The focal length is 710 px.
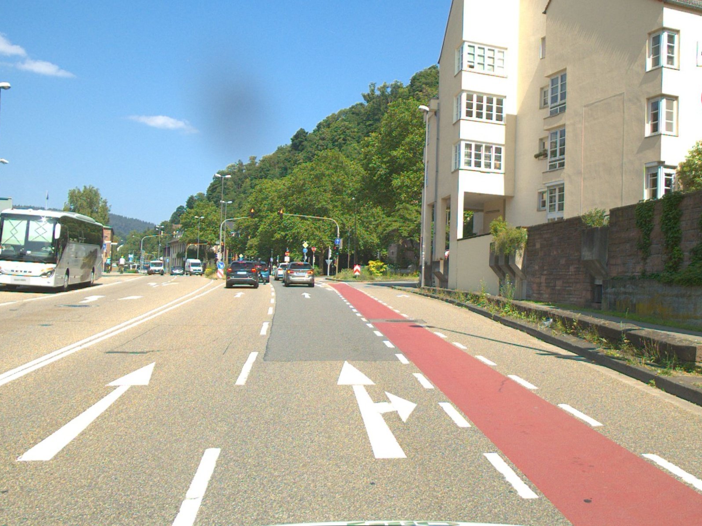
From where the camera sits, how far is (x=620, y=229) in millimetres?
21950

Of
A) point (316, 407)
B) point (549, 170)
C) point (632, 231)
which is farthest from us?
point (549, 170)

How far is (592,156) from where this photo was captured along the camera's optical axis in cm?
3309

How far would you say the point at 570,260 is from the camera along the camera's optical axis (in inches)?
1000

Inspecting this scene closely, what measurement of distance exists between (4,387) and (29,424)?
220cm

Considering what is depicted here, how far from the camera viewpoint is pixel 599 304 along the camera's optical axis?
23163 millimetres

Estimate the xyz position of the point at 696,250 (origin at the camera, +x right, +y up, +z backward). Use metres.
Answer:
(8.90, 0.31, -18.06)

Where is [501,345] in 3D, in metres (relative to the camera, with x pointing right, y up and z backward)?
(2.84, -1.48, -13.32)

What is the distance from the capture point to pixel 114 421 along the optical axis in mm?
6787

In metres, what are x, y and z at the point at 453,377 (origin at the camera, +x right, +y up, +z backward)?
(1.37, -1.46, -9.44)

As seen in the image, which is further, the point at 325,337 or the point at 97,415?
the point at 325,337

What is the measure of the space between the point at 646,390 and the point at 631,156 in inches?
967

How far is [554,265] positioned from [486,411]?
20.5 meters

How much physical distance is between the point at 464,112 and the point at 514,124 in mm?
3273

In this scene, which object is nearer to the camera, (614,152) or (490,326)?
(490,326)

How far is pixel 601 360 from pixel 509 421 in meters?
4.95

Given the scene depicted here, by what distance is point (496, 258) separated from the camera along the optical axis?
31764 millimetres

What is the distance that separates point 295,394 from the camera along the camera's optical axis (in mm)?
8157

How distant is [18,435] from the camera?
20.6ft

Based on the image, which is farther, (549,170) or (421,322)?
(549,170)

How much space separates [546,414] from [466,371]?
2.68 metres

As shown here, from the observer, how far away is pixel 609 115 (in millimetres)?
31788

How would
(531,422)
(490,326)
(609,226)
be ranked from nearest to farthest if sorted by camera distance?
(531,422), (490,326), (609,226)
